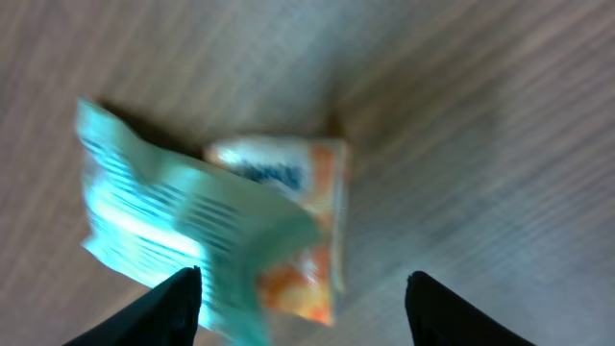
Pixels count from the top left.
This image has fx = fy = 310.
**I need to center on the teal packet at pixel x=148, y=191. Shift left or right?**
Easy: left.

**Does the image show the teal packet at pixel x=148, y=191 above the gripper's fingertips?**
Yes.

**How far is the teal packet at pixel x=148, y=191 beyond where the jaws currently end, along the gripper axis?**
4.1 centimeters or so.

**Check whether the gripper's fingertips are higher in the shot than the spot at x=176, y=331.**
Yes.

